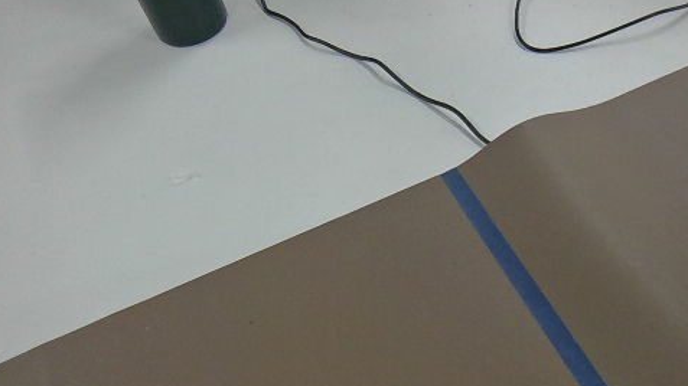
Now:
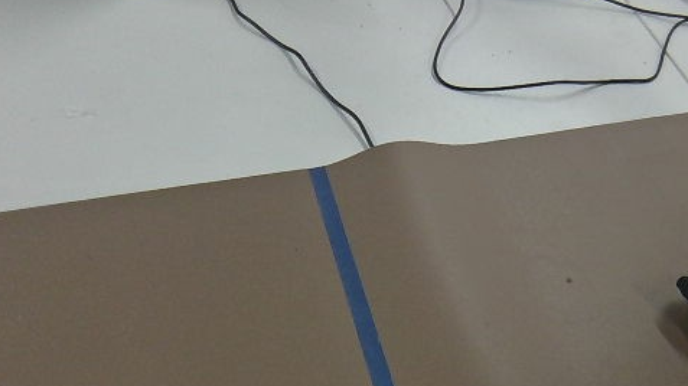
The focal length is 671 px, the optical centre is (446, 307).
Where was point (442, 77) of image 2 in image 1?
[528, 43]
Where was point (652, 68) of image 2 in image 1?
out of view
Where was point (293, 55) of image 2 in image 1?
[372, 63]
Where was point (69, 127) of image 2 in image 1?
[179, 195]
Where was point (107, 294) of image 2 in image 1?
[280, 357]
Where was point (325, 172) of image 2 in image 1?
[458, 173]
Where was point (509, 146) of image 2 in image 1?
[647, 93]
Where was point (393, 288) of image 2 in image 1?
[572, 281]
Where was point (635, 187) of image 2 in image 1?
out of view
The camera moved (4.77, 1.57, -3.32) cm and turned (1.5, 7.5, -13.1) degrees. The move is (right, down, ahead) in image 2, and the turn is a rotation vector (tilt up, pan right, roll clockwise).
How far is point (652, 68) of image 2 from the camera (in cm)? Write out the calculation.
Same point in image 1: out of view, so can't triangulate
Depth by eye ≈ 68.5 cm
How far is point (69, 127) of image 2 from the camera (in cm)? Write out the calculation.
Same point in image 1: (179, 195)
Lens distortion: small
With the camera's turn undone = (179, 195) rotated by (-1.5, -7.5, 13.1) degrees = (107, 136)
Disparity in x = 107 - 69 = 38 px
Pixels from centre = 107 - 446 = -339 px
Depth = (focal length · move right - pixels from centre · move ahead) / disparity = (671 · 4.77 - (-339) · (-3.32)) / 38 = (3200.67 - 1125.48) / 38 = 2075.19 / 38 = 54.6 cm
